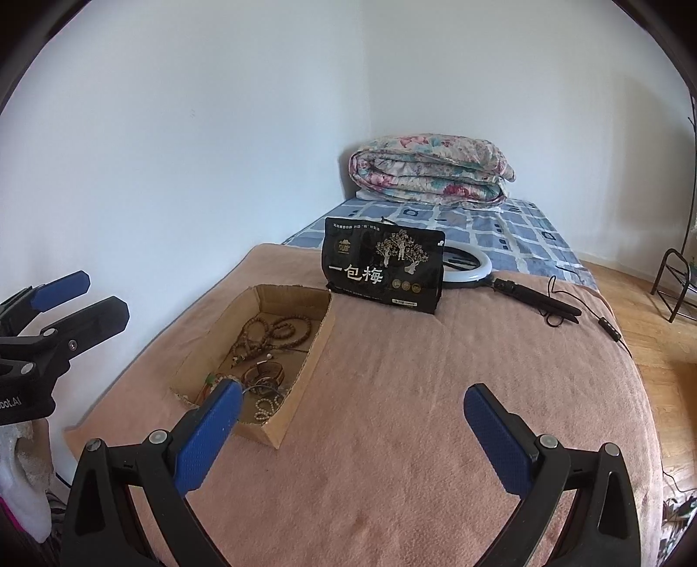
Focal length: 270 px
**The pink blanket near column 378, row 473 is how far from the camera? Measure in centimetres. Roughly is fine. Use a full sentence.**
Seen from the camera, the pink blanket near column 378, row 473 lies at a depth of 25 cm.

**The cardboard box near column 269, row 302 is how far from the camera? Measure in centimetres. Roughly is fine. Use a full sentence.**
Seen from the camera, the cardboard box near column 269, row 302 lies at a depth of 49 cm.

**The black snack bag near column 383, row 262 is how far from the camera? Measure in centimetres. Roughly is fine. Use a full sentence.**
Seen from the camera, the black snack bag near column 383, row 262 lies at a depth of 49 cm.

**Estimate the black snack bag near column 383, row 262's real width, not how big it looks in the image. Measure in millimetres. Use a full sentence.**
The black snack bag near column 383, row 262 is roughly 145 mm across.

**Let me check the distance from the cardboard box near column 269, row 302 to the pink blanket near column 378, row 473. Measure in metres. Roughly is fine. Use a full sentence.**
Measured in 3D, the distance from the cardboard box near column 269, row 302 to the pink blanket near column 378, row 473 is 0.35 m.

